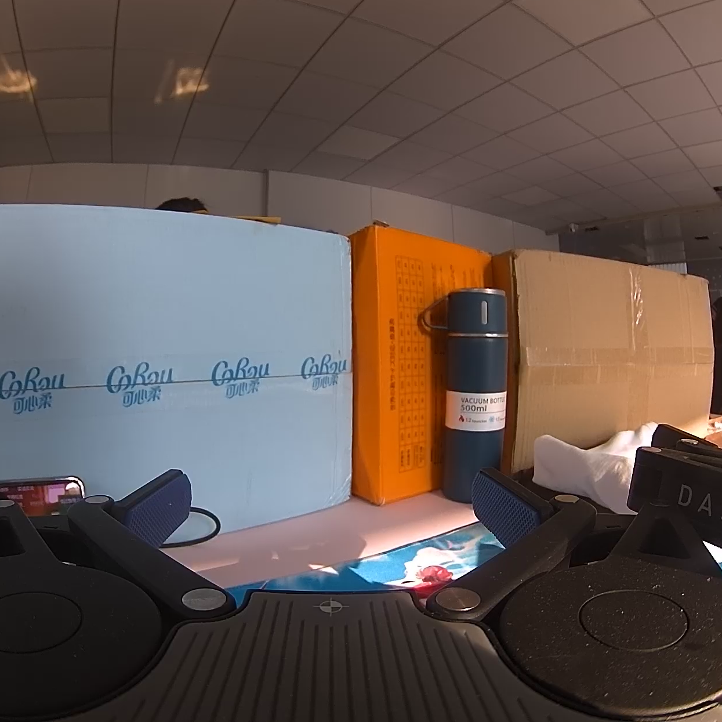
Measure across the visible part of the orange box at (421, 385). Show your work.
Real span: about 27.8 cm
Opposite edges: (420, 235), (422, 492)
Apparent span = sqrt((422 - 420)^2 + (492 - 235)^2) = 257 px
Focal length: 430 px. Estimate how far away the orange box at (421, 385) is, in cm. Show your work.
Distance = focal length * real span / apparent span = 430 * 27.8 / 257 = 46.5 cm
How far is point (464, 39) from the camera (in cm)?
183.5
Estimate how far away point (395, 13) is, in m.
1.669
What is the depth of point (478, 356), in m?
0.409
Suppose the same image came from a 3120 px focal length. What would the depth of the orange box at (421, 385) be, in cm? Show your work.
Distance = focal length * real span / apparent span = 3120 * 27.8 / 257 = 337.5 cm
